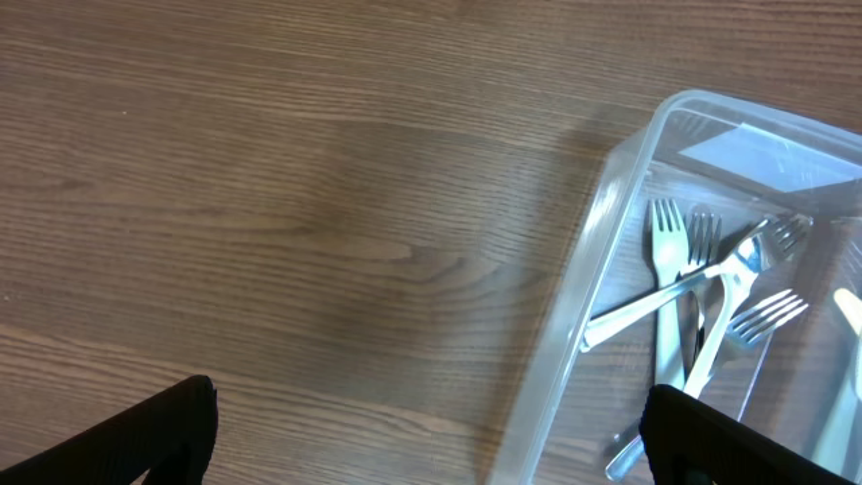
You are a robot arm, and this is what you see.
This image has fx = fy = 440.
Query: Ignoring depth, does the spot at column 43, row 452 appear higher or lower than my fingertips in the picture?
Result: The spot at column 43, row 452 is lower in the picture.
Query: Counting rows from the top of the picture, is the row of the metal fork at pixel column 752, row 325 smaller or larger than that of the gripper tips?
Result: The row number is smaller for the metal fork at pixel column 752, row 325.
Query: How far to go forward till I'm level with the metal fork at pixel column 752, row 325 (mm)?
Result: The metal fork at pixel column 752, row 325: 196 millimeters.
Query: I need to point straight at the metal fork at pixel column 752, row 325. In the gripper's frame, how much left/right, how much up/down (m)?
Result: It's 0.240 meters right and 0.126 meters down in the gripper's frame.
